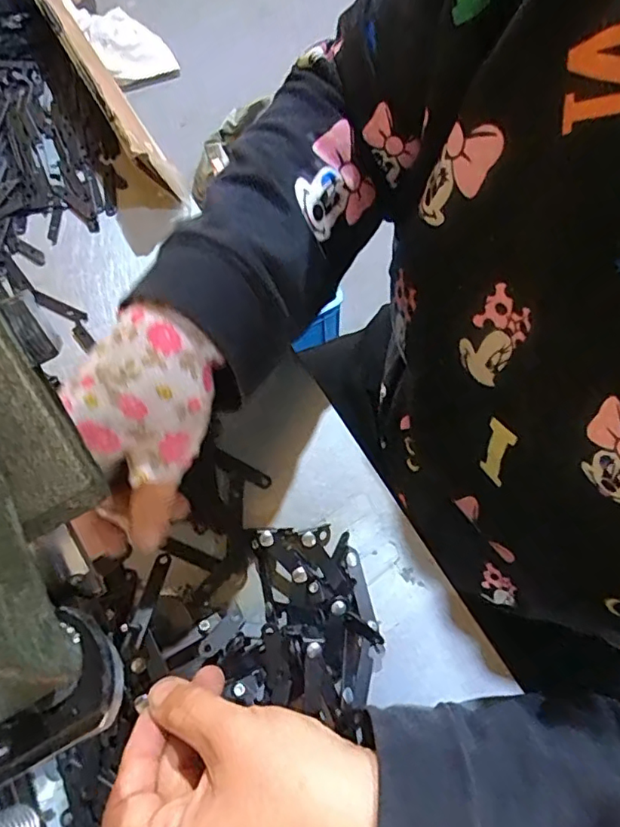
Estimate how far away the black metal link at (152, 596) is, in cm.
28.2
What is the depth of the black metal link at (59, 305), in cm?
40.5
